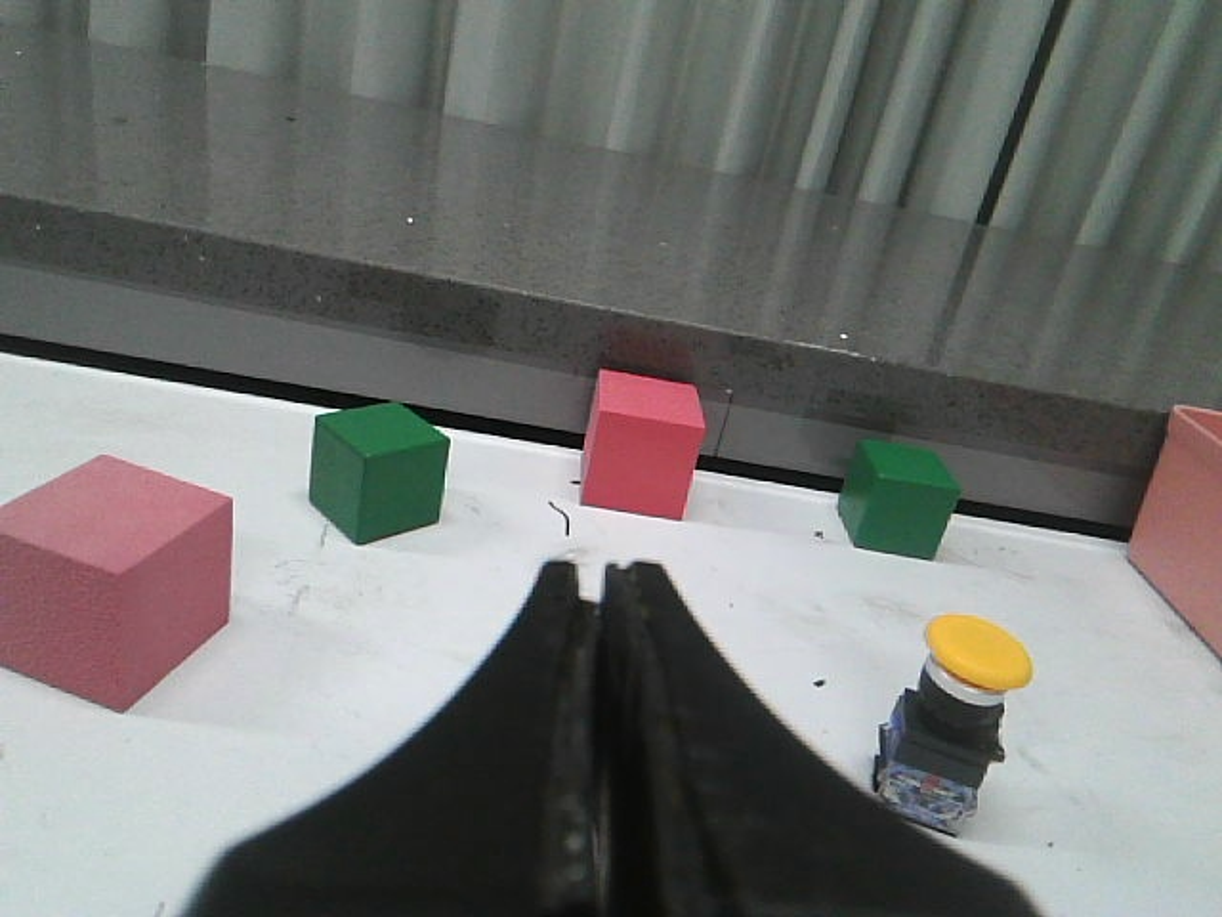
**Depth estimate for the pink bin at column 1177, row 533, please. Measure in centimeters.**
55.0 centimeters

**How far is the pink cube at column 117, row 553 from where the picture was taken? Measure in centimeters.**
31.7 centimeters

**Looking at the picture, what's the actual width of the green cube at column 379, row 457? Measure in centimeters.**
6.5 centimeters

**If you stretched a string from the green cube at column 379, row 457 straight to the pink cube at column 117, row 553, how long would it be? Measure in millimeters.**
134 millimeters

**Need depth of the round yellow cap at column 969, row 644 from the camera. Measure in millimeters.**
340 millimeters

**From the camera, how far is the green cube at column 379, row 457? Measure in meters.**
0.435 meters

